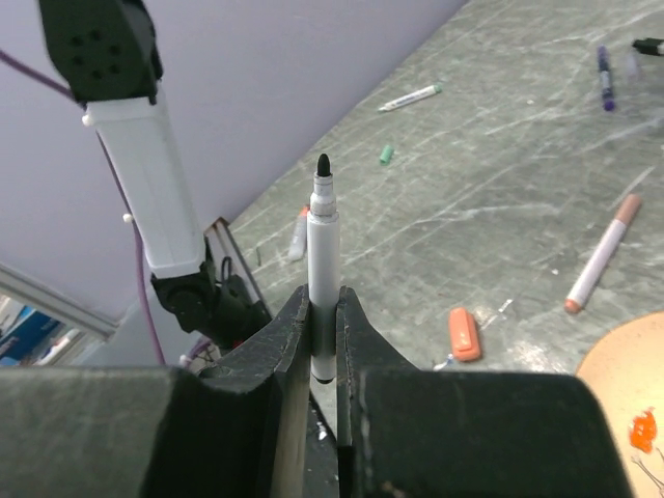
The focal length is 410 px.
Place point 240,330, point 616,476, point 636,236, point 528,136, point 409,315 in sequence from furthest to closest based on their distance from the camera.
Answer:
point 240,330 → point 528,136 → point 409,315 → point 636,236 → point 616,476

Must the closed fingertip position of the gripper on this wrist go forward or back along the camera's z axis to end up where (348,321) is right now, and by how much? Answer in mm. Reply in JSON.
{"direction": "back", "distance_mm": 43}

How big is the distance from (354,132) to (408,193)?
22.6cm

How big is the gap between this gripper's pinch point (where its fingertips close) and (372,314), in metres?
0.31

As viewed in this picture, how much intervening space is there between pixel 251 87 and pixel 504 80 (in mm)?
410

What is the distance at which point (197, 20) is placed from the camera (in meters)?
0.63

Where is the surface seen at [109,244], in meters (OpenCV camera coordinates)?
(-0.406, -0.004, 0.714)

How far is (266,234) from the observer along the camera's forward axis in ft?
2.21

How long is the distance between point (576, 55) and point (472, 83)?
0.14 m

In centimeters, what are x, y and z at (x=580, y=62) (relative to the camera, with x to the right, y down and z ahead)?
(30.0, -23.0, 50.3)

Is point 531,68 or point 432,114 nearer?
point 531,68

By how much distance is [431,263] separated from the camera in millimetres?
449

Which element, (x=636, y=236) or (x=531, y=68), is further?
(x=531, y=68)

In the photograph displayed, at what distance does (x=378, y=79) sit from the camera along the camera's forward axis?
2.613ft

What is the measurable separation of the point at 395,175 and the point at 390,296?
197 millimetres

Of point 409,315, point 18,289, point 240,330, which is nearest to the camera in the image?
point 409,315

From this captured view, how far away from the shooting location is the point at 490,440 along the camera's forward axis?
0.101ft

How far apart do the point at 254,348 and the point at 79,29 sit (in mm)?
306

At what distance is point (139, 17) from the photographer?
0.32 meters

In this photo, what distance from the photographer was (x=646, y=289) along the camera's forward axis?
0.32 meters

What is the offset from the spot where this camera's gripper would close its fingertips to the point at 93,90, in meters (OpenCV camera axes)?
(-0.182, -0.137, 0.158)

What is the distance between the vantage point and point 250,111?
0.72 m

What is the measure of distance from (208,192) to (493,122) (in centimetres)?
50.2

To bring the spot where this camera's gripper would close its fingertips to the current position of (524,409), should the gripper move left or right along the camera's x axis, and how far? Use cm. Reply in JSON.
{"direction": "right", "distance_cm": 2.0}

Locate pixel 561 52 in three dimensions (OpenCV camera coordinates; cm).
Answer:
(29.4, -25.8, 53.5)

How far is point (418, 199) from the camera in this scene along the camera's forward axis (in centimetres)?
52.0

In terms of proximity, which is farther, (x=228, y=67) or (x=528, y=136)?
(x=228, y=67)
